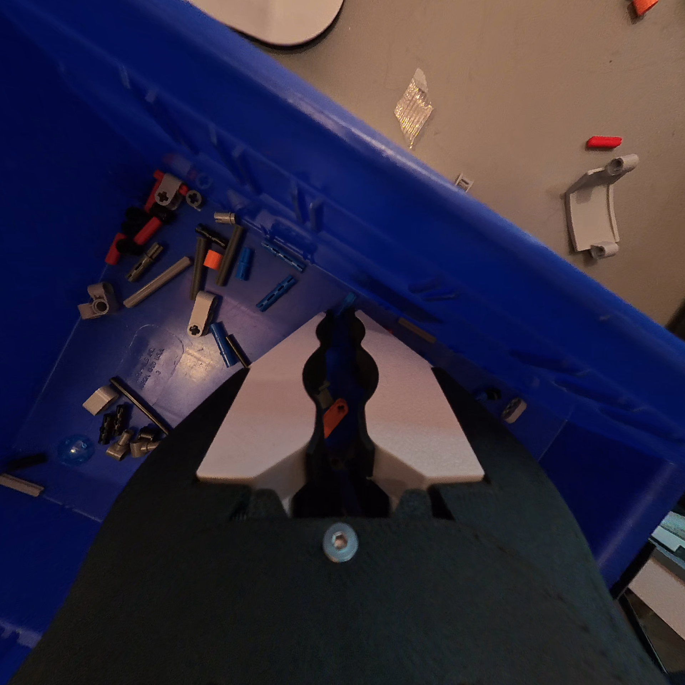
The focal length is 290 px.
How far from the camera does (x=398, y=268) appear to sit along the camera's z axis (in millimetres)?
90

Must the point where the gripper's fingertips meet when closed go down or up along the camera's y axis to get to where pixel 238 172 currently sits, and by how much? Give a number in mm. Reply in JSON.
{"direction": "up", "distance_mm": 37}

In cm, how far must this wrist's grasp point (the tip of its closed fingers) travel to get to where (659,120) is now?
19.8

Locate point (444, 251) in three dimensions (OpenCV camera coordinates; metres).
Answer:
(0.023, -0.021, 0.066)

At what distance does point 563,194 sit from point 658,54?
82mm

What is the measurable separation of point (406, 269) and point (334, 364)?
8.2 centimetres

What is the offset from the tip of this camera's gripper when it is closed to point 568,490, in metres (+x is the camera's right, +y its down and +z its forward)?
(0.119, 0.094, 0.000)

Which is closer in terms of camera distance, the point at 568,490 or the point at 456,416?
the point at 456,416

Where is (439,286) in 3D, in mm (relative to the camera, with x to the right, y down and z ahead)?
(29, -17, 85)

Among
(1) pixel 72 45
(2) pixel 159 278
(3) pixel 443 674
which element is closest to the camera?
(3) pixel 443 674

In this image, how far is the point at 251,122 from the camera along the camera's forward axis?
6.0 cm

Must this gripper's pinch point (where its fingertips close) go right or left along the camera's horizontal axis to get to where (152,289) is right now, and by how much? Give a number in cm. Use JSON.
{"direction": "left", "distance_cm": 9.4}

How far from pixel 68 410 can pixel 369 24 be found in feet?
0.81

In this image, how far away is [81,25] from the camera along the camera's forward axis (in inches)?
2.40

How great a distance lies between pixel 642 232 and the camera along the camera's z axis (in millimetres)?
161

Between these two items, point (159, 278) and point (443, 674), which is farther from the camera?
point (159, 278)

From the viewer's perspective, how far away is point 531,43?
144 millimetres

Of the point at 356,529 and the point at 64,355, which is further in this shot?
the point at 64,355

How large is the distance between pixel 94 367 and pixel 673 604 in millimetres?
1956

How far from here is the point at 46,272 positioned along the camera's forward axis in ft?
0.39

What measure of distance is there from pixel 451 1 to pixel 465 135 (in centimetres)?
6.0

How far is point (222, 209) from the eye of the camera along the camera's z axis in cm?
14.3

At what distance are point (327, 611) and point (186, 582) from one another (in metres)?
0.02

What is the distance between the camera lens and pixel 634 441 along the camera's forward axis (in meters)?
0.13

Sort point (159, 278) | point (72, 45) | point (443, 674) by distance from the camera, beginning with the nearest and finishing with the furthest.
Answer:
point (443, 674), point (72, 45), point (159, 278)

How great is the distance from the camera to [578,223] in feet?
0.51

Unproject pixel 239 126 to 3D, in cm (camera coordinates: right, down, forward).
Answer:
(-2.3, -4.8, 6.4)
